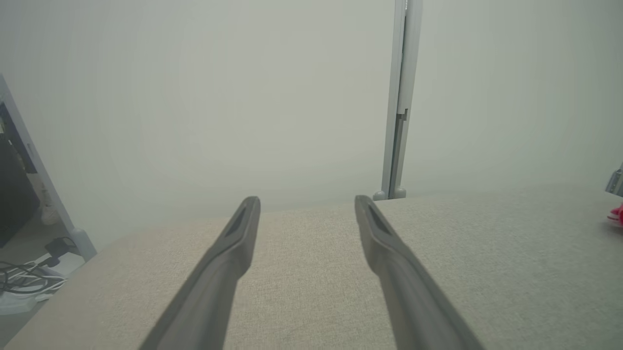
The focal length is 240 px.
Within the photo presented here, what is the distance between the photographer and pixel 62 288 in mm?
329

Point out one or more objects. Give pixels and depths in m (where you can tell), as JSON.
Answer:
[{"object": "post", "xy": [401, 97], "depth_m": 0.707}, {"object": "garment", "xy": [617, 214]}]

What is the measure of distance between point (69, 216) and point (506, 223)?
3.596ft

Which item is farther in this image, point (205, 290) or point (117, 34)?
point (117, 34)

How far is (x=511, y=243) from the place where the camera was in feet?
1.126

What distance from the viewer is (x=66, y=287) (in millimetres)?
331

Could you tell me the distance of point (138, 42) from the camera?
551 millimetres

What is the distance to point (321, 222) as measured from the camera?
0.423 m

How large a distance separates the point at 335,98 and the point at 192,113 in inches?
15.46

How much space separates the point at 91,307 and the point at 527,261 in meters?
0.573

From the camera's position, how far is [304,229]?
404 mm

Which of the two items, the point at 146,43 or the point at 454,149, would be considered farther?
the point at 454,149

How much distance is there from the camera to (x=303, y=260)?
1.091ft

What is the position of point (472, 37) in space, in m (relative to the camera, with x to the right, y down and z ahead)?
(0.453, -0.418, 0.654)

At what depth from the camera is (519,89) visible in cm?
72.8

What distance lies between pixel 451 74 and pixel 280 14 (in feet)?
1.670

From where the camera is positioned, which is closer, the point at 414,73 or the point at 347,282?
the point at 347,282

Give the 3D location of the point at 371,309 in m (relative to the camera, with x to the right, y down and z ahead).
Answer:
(0.065, 0.136, 0.257)
